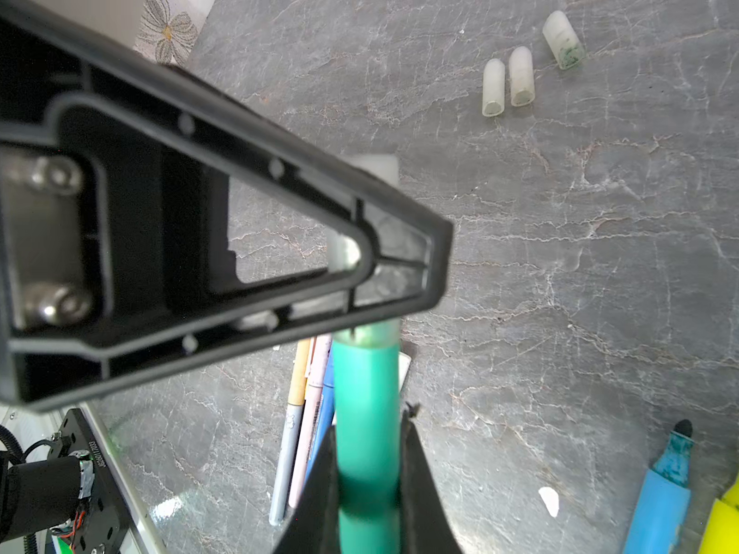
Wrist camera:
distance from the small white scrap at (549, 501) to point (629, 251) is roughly 134 millimetres
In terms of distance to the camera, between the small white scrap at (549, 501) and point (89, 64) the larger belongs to the small white scrap at (549, 501).
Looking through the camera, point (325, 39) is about 356 millimetres away.
